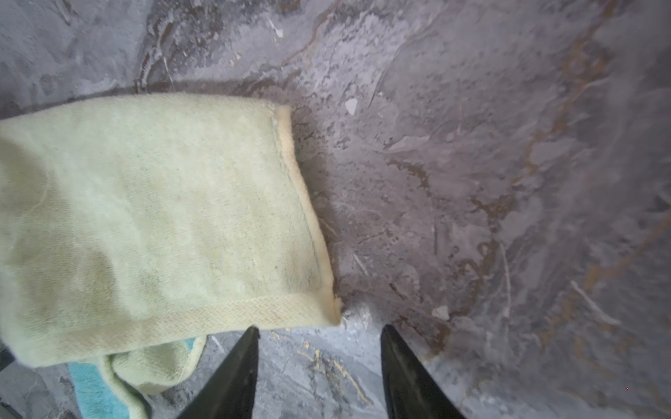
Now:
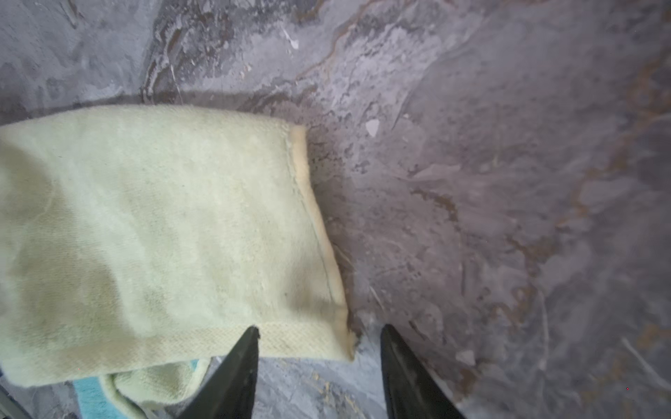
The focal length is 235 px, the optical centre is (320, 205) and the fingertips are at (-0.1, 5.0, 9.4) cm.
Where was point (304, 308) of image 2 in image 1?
[293, 280]
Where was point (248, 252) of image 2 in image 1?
[240, 229]
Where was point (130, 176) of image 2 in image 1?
[125, 163]
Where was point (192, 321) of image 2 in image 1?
[187, 300]
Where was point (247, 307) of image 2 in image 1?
[239, 283]
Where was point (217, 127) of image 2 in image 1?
[208, 110]
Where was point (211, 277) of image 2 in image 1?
[205, 256]
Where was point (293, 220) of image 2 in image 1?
[280, 194]
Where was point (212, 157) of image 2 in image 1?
[204, 139]
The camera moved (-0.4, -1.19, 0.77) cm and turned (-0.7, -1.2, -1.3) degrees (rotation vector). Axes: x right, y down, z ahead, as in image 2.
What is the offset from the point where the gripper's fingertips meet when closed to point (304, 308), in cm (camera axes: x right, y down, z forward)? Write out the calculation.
Match in image 1: (293, 280)
Lens distortion: small
With the camera's turn undone = (293, 280) rotated by (0.7, 1.2, 1.3) degrees = (296, 276)
Disparity in y = 276 − 308 = -32 px
Pixels from centre = 276 − 205 = 71 px
Depth = (focal length × move down − pixels from centre × move ahead) / disparity = (235 × (-1.19) − 71 × 0.77) / (-32) = (-279.65 − 54.67) / (-32) = -334.32 / (-32) = 10.4 cm
Right of the camera ≈ -0.7 cm
Down from the camera ≈ 4.3 cm
Offset = (right, down, depth) − fingertips = (-0.7, 4.3, 10.4) − (-0.1, 5.0, 9.4) = (-0.6, -0.7, 1.0) cm
If I closed now, would that point be between the fingertips? maybe
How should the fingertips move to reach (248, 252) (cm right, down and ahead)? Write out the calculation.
Match in image 1: (240, 229)
Lens distortion: small
With the camera's turn undone = (240, 229) rotated by (0.7, 1.2, 1.3) degrees = (245, 224)
Disparity in y = 224 − 252 = -28 px
Pixels from centre = 224 − 205 = 19 px
Depth = (focal length × move down − pixels from centre × move ahead) / disparity = (235 × (-1.19) − 19 × 0.77) / (-28) = (-279.65 − 14.63) / (-28) = -294.28 / (-28) = 10.5 cm
Right of the camera = (x − centre x) × depth / focal length = (248 − 320) × 10.5 / 235 = -3.2 cm
Down from the camera = (y − centre y) × depth / focal length = (252 − 205) × 10.5 / 235 = 2.1 cm
Offset = (right, down, depth) − fingertips = (-3.2, 2.1, 10.5) − (-0.1, 5.0, 9.4) = (-3.1, -2.9, 1.1) cm
If I closed now, would that point be between the fingertips? no
